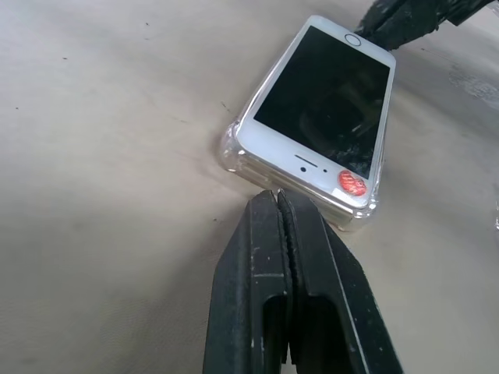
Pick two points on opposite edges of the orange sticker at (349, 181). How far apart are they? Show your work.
Real span ≈ 1.1 cm
Edges: (338, 175), (365, 192)
Span in the image = √((365 - 338)² + (192 - 175)²) = 32 px
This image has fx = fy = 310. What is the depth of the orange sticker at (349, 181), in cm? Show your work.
Depth = focal length × real span / span in the image = 310 × 1.1 / 32 = 10.7 cm
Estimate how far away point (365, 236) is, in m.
0.11
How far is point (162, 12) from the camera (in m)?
0.15
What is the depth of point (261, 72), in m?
0.15
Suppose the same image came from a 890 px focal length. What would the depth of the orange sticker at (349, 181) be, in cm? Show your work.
Depth = focal length × real span / span in the image = 890 × 1.1 / 32 = 30.6 cm
